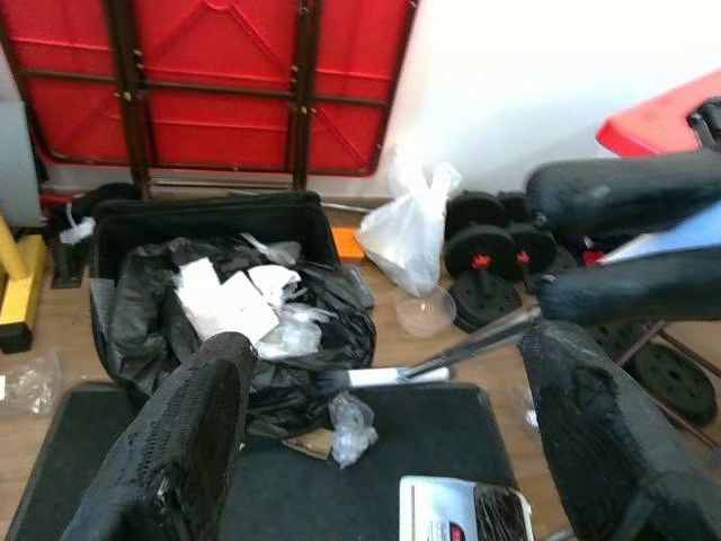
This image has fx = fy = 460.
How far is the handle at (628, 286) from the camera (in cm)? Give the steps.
Real size ≈ 1.5 cm
Opposite edges: (628, 260), (630, 319)
Size in pixels = √((630 - 628)² + (319 - 260)²) = 59 px
Depth = focal length × real size / size in pixels = 460 × 1.5 / 59 = 11.7 cm
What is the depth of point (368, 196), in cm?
129.3
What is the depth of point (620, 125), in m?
0.563
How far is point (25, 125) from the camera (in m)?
0.860
